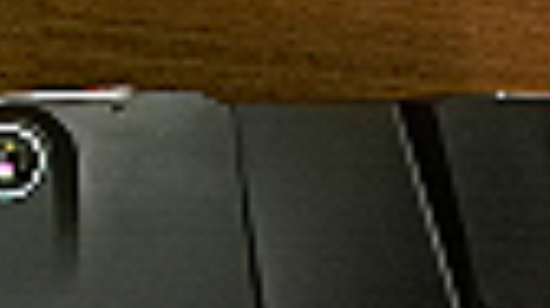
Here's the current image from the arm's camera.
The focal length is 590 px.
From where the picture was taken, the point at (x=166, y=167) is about 464 millimetres away.
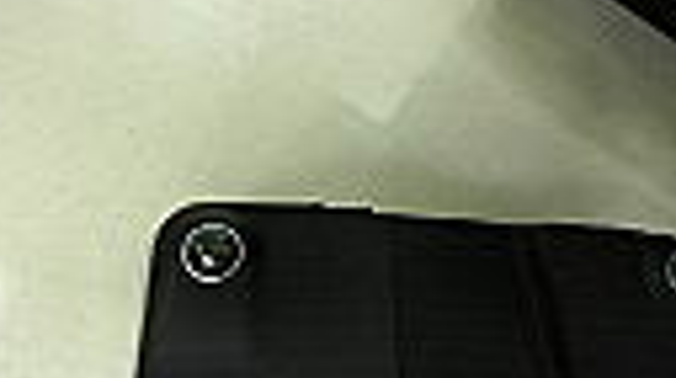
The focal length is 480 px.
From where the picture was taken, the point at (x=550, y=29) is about 1047 millimetres away.
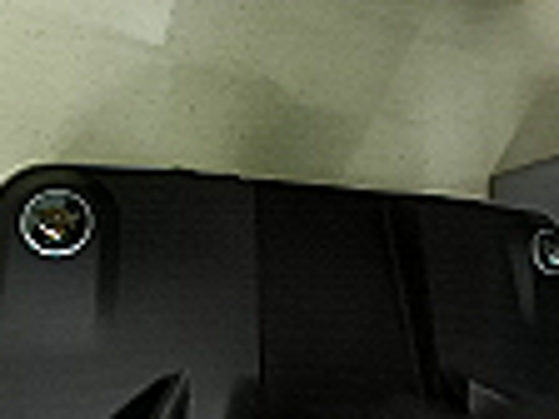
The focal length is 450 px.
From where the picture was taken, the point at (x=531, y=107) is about 1040 millimetres away.
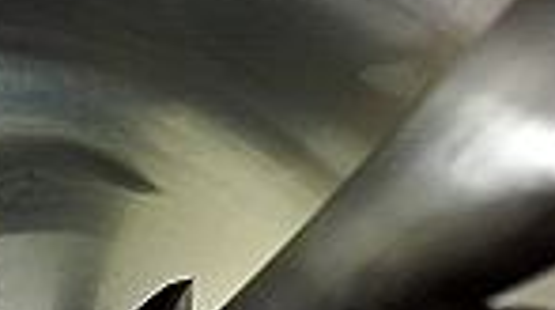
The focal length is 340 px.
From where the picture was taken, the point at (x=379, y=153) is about 210 millimetres away.
